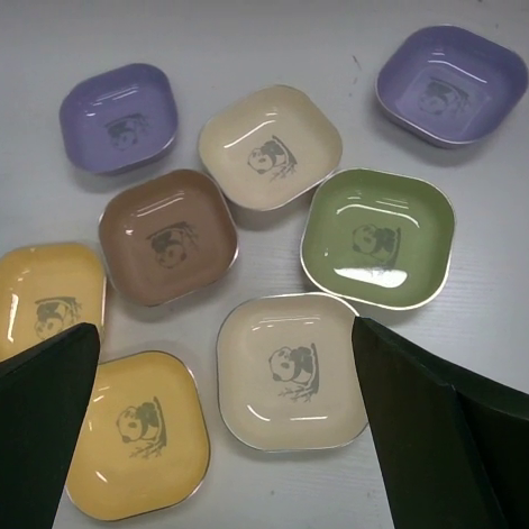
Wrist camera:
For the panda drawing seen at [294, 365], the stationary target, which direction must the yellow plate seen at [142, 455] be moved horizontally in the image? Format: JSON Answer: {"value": "right"}
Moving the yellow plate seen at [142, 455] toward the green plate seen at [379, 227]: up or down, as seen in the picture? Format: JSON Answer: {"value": "up"}
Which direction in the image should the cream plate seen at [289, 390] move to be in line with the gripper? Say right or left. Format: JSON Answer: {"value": "left"}
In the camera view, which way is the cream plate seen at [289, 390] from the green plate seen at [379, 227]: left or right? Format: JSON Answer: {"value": "left"}
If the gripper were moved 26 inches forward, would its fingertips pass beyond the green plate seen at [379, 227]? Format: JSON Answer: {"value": true}
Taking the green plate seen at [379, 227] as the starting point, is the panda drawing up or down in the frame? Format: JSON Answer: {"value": "down"}
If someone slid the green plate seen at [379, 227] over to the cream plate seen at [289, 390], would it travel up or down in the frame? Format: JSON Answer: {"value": "down"}
